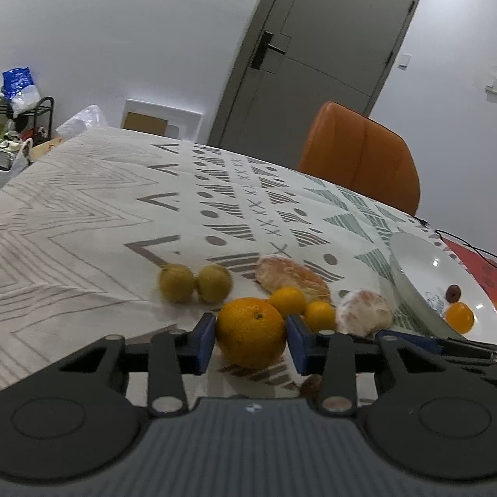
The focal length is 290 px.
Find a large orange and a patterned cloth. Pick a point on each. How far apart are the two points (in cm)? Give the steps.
Large orange: at (250, 327), depth ≈ 13.4 cm
Patterned cloth: at (53, 267), depth ≈ 16.5 cm
Offset in the image plane ≈ 13.9 cm
Depth offset = 16.5 - 13.4 = 3.1 cm
Total distance = sqrt(offset in the image plane^2 + depth offset^2) = sqrt(13.9^2 + 3.1^2) = 14.2 cm
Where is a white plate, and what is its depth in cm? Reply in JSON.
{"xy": [423, 270], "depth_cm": 35.7}
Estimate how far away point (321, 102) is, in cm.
153.3
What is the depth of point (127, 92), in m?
1.340
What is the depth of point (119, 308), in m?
0.166
